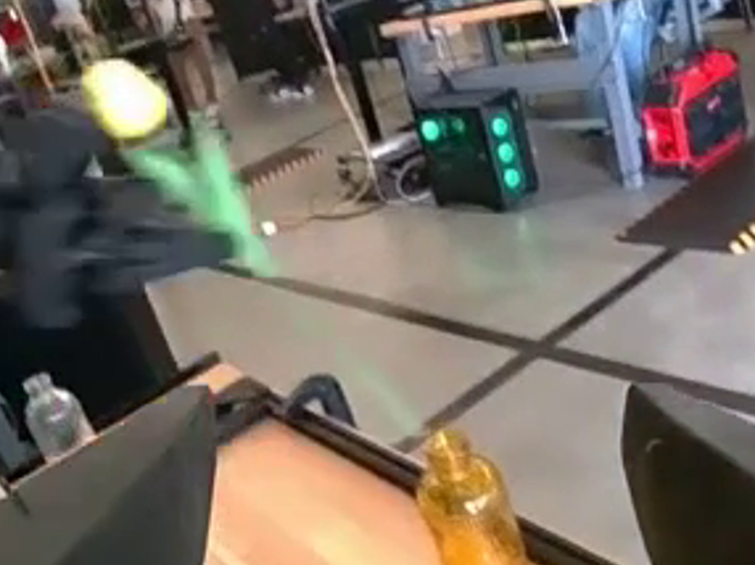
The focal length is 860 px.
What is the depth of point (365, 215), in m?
4.421
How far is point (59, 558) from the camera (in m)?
0.062
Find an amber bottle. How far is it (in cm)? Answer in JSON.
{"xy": [460, 497], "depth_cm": 60.1}
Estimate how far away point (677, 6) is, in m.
3.549
